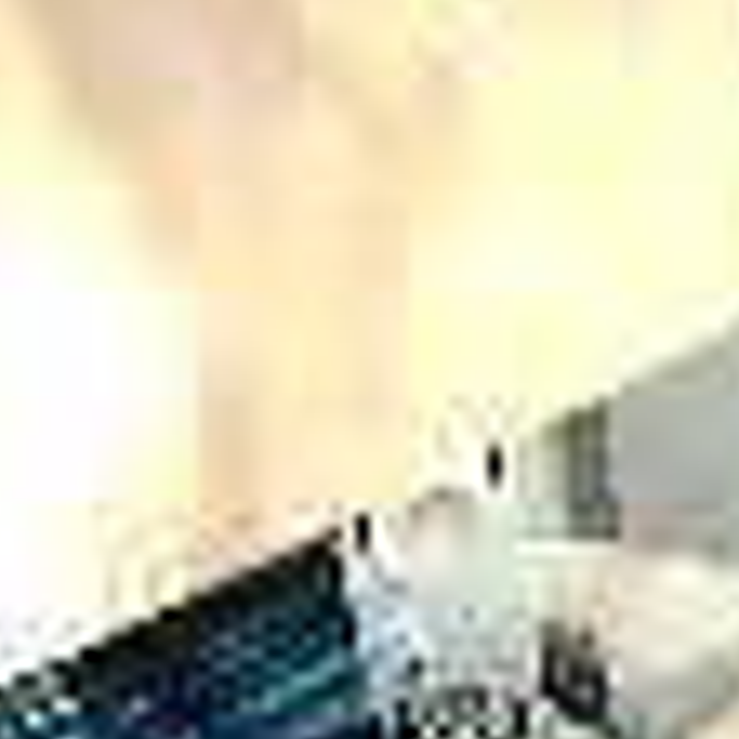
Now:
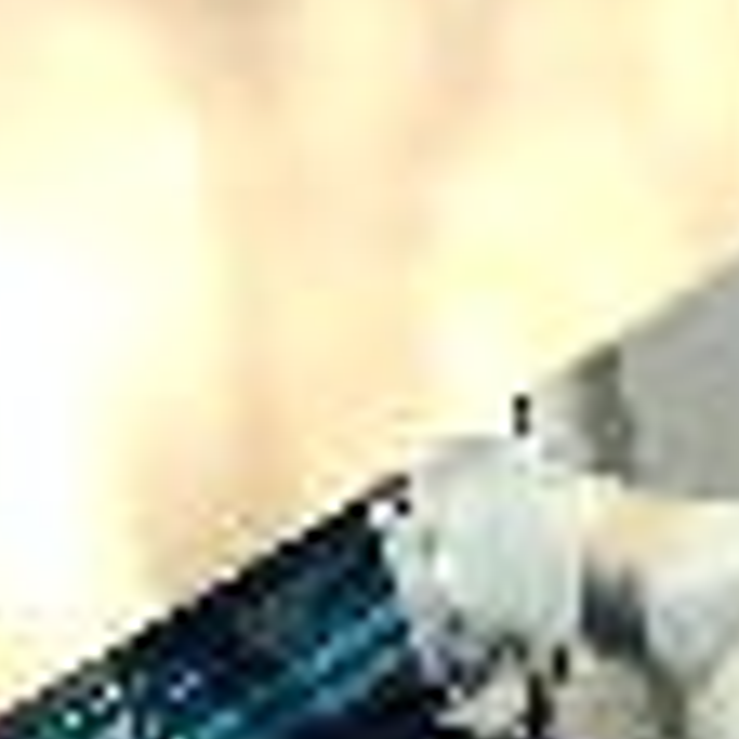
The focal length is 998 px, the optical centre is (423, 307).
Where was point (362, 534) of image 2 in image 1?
[324, 571]
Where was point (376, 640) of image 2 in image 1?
[330, 684]
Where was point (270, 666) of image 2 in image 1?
[219, 700]
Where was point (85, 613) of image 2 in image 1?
[39, 625]
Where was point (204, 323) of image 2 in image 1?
[183, 344]
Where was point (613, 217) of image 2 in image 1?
[605, 278]
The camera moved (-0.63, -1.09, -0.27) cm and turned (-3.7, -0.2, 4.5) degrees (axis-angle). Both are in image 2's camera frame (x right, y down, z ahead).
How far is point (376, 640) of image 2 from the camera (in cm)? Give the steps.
Same point in image 1: (330, 684)
Lens distortion: too large to triangulate
Estimated depth ≈ 55.8 cm
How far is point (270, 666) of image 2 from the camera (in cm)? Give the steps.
Same point in image 1: (219, 700)
Lens distortion: too large to triangulate
Estimated depth ≈ 51.6 cm
